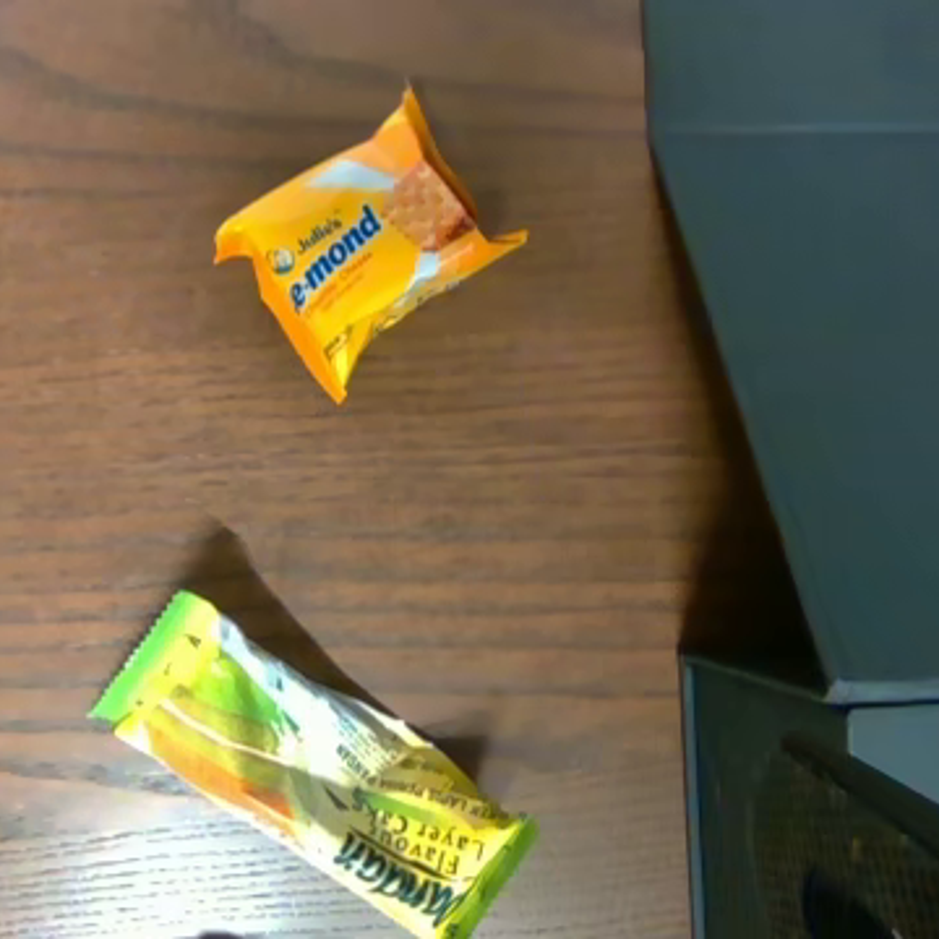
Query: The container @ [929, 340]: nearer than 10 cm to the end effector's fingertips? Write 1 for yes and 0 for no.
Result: 0
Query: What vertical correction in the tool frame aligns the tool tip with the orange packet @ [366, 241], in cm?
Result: Up: 2.5 cm.
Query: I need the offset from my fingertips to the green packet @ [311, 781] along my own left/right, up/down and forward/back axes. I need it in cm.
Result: Left: 1.3 cm; down: 10.7 cm; forward: 10.1 cm.
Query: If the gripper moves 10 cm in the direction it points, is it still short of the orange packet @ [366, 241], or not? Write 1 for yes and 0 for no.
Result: 1
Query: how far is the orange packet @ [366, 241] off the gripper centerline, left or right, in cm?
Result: Right: 0.2 cm.
